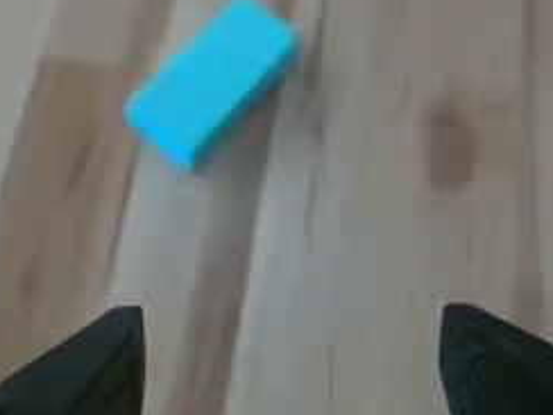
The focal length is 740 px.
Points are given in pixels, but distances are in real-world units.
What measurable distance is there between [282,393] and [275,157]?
80 mm

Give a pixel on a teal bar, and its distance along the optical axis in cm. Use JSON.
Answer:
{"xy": [211, 78], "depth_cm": 24.8}

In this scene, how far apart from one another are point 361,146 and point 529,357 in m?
0.179

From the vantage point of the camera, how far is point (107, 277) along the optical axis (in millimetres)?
235

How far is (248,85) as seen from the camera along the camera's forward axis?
9.79 inches

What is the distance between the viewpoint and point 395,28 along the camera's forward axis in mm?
281

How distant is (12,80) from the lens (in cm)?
25.6

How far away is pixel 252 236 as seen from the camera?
9.68 inches

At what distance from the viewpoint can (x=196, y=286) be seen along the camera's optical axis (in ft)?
0.781

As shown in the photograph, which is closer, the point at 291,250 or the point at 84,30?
the point at 291,250

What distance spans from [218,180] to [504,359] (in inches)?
6.78

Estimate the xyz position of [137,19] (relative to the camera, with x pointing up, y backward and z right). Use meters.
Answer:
(0.070, -0.270, -0.052)

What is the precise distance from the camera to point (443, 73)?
10.88 inches

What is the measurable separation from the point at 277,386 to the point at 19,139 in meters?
0.120

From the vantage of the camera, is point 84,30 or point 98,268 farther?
point 84,30

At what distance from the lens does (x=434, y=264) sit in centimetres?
25.0

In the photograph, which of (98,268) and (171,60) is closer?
(98,268)

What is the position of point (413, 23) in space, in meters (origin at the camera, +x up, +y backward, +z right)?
(0.070, -0.283, 0.052)
